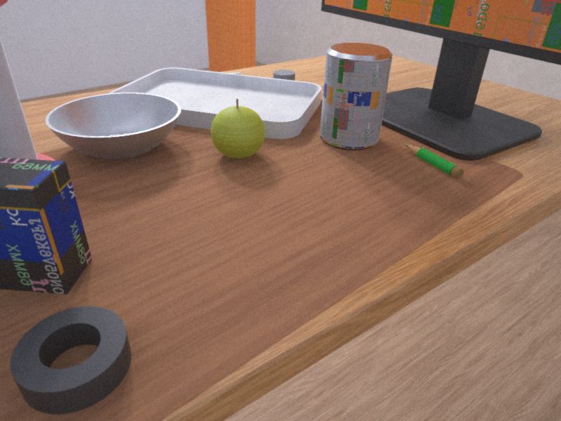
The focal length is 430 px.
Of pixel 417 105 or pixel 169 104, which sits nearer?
pixel 169 104

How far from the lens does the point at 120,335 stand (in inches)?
9.68

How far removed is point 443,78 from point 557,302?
1.368 metres

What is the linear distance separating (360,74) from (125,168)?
0.272 metres

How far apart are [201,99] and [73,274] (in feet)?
1.333

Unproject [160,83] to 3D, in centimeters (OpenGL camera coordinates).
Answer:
(-20.0, 21.0, -71.0)

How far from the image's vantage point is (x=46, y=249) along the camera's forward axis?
0.277 m

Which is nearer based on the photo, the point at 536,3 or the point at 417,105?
the point at 536,3

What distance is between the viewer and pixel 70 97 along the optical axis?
65.2 cm

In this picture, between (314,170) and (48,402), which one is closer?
(48,402)

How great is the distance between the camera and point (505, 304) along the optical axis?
1.554 metres

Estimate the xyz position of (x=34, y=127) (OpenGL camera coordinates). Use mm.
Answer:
(-316, 107, -550)

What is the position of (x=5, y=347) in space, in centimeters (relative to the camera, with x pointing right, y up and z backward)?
(-16.7, -8.3, -26.0)

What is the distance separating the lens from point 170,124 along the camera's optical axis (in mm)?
466

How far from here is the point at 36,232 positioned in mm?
270

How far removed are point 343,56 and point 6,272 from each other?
369 millimetres

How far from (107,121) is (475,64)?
0.469 metres

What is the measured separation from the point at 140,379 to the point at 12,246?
124mm

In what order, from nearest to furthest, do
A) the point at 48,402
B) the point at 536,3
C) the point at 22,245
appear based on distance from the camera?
1. the point at 48,402
2. the point at 22,245
3. the point at 536,3

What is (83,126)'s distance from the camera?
1.677ft

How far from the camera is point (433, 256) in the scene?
1.136 feet

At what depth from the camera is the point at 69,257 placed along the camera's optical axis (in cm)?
29.8

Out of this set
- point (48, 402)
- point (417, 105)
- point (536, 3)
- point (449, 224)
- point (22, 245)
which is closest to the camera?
point (48, 402)
